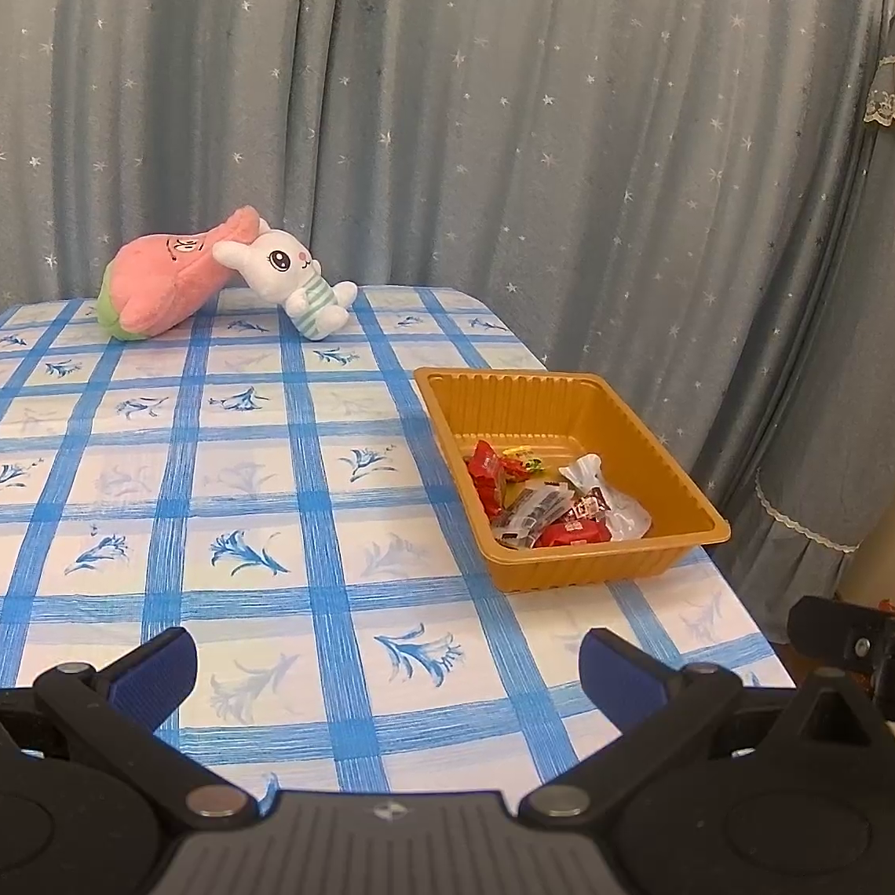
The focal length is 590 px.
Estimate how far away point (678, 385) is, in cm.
122.7
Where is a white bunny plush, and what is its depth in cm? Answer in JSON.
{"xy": [275, 264], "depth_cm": 66.6}
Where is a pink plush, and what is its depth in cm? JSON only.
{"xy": [158, 279], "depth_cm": 65.0}
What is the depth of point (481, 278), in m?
1.04
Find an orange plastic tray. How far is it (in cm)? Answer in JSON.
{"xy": [563, 417], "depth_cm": 61.0}
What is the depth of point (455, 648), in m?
0.39
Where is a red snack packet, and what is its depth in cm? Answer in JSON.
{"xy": [484, 466], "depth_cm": 47.0}
